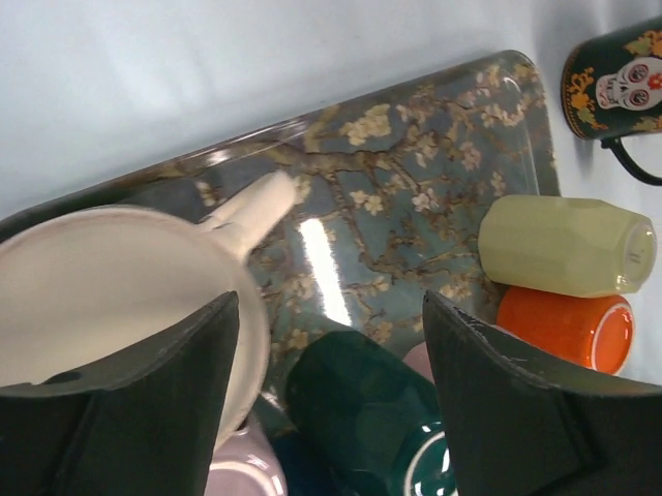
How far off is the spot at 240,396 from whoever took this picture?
Approx. 157 mm.
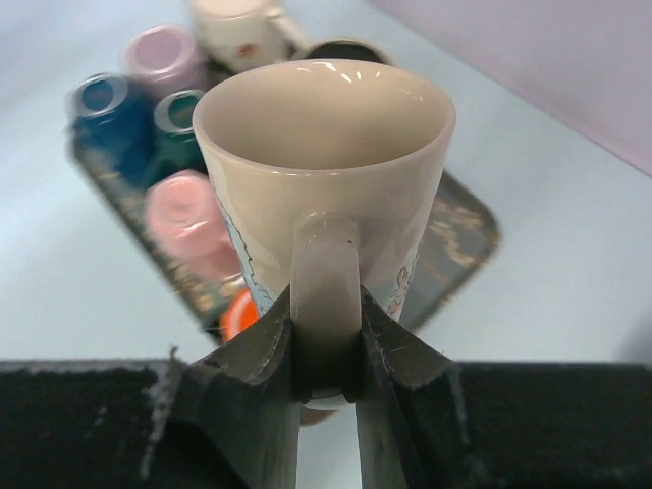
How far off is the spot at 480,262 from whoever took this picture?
Approx. 422 mm.
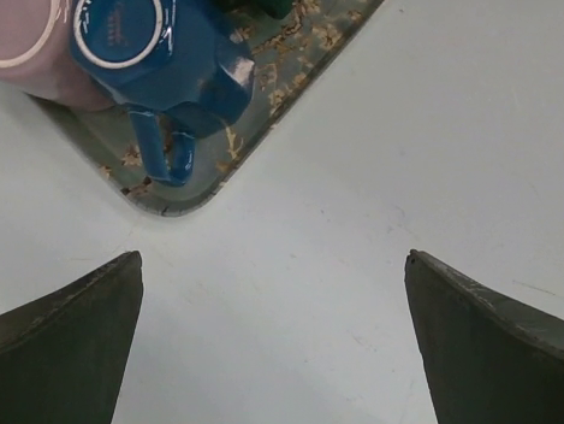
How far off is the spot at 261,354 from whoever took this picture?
Approx. 331 mm.
